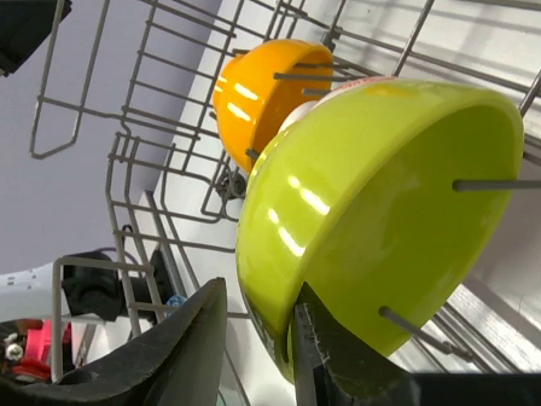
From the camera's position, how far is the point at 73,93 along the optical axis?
839 millimetres

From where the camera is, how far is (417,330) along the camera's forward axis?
7.95 inches

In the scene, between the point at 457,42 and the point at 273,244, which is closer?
the point at 273,244

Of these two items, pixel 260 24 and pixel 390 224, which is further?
pixel 260 24

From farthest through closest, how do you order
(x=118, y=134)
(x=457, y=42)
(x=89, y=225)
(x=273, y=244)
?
(x=89, y=225)
(x=118, y=134)
(x=457, y=42)
(x=273, y=244)

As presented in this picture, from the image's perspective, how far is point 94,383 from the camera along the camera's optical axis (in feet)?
0.224

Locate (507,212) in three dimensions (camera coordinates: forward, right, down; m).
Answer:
(0.269, 0.136, 0.005)

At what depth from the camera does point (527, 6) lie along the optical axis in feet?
0.935

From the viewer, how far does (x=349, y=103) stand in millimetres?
142

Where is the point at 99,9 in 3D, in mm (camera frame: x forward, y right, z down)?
(793, -280, -317)

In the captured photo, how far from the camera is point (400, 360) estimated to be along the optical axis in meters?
0.309

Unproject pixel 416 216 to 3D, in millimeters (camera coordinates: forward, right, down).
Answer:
(212, 65, 6)

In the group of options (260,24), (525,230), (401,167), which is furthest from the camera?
(260,24)

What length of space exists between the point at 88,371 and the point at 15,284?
63.6cm

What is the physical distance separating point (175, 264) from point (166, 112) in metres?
0.320

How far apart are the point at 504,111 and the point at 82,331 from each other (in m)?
1.267

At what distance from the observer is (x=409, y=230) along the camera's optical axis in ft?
0.703

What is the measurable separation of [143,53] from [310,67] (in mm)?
214

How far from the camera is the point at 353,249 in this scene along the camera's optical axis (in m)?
0.213

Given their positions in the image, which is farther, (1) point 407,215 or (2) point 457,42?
(2) point 457,42

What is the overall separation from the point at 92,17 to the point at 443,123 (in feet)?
2.523

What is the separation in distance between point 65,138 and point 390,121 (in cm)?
84.8

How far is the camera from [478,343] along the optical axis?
0.263 meters
